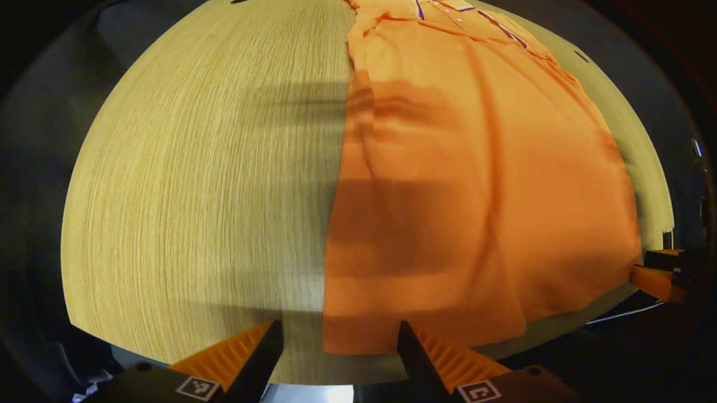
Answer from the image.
distance from camera to the surface at 189,312? Round it.
Roughly 5 inches.
Estimate the distance from the camera to the surface at 287,364. Round it.
Roughly 5 inches.
What's the camera's distance to the surface at 169,350? Round it.
Roughly 4 inches.
Depth reading at the surface at 174,243? Round it.
Roughly 5 inches.
If I drew a straight line from the surface at 174,243 to the surface at 169,350, how long would it be? Round it.
Roughly 4 inches.
What is the direct line distance between the surface at 189,312 and the surface at 245,139? Round it.
Roughly 6 inches.
What's the distance from my viewpoint to the surface at 245,139? Round it.
Roughly 6 inches.
